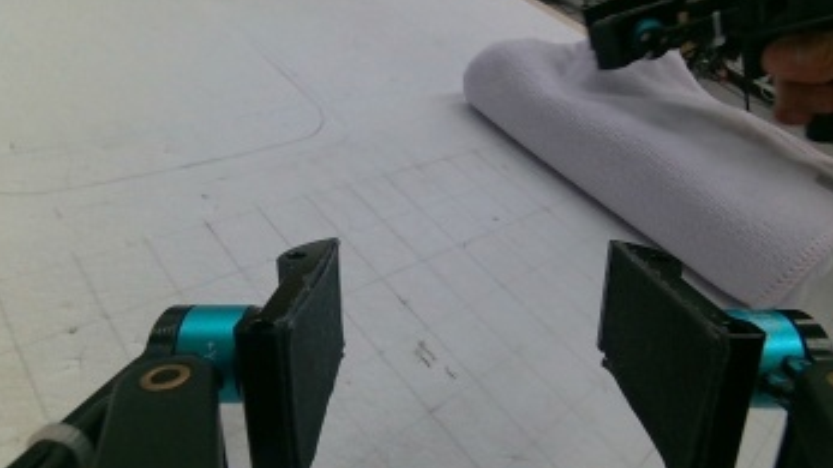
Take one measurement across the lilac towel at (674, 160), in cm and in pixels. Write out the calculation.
True size ~ 18.4 cm
Endpoints: (481, 54), (832, 247)
Size in the image = sqrt((832 - 481)**2 + (247 - 54)**2) = 401 px
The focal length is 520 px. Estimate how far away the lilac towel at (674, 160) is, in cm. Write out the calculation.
Distance = focal length * true size / size in the image = 520 * 18.4 / 401 = 23.9 cm
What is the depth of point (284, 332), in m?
0.07
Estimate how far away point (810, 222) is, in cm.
21.5
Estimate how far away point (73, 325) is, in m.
0.14
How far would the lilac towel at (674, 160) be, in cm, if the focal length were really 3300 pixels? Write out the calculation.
Distance = focal length * true size / size in the image = 3300 * 18.4 / 401 = 151.4 cm
